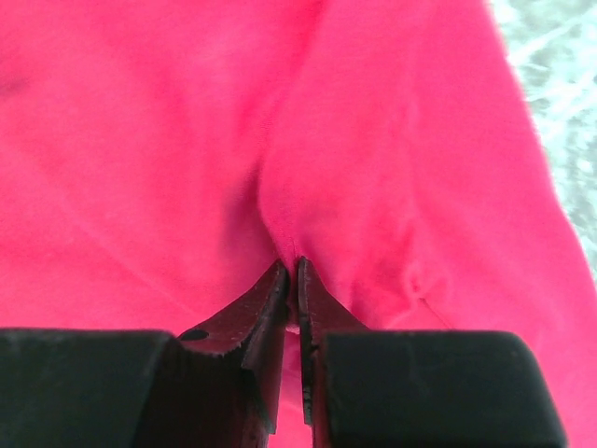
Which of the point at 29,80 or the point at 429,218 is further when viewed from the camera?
the point at 429,218

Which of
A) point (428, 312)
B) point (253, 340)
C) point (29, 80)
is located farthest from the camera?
point (428, 312)

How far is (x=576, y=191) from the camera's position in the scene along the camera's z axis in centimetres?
20.9

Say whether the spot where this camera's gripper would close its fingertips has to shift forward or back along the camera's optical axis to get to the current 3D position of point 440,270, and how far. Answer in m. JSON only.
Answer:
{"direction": "forward", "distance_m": 0.031}

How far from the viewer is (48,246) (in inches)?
5.06

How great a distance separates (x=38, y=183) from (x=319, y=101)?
0.100 metres

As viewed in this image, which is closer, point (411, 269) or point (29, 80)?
point (29, 80)

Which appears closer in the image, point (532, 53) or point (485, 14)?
point (485, 14)

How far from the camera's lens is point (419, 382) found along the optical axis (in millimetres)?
31

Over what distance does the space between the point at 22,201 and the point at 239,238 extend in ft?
0.244

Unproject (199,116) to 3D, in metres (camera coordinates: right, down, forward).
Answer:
(-0.038, -0.037, 0.128)

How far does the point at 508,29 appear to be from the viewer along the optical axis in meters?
0.160

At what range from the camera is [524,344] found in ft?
0.111

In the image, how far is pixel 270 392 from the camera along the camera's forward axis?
108 millimetres

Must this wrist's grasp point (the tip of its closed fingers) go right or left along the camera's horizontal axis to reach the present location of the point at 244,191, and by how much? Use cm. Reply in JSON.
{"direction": "left", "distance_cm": 1.8}

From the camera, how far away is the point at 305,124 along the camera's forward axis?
0.138m

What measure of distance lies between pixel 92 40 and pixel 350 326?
114mm

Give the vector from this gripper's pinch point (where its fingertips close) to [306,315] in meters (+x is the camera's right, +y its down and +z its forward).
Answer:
(0.005, 0.007, -0.052)

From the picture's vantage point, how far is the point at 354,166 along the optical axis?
147 mm

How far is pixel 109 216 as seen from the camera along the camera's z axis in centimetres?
12.9

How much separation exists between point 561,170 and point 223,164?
0.182m

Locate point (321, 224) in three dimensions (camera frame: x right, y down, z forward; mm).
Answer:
(6, 1, 152)

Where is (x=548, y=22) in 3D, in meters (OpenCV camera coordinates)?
(0.111, -0.091, 0.165)

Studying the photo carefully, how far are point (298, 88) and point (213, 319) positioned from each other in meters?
0.088

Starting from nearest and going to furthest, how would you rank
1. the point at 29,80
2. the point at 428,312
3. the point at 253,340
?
the point at 253,340 < the point at 29,80 < the point at 428,312

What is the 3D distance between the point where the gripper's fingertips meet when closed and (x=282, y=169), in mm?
40
